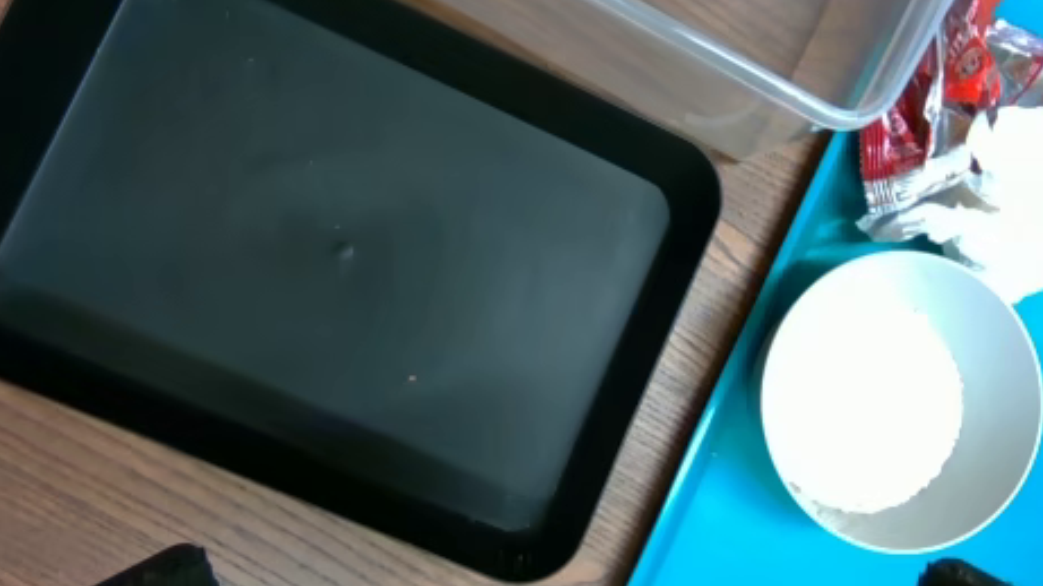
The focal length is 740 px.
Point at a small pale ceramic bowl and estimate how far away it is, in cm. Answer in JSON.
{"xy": [906, 281], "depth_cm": 31.6}
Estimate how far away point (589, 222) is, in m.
0.323
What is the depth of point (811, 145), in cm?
34.2
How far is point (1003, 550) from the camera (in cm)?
34.4
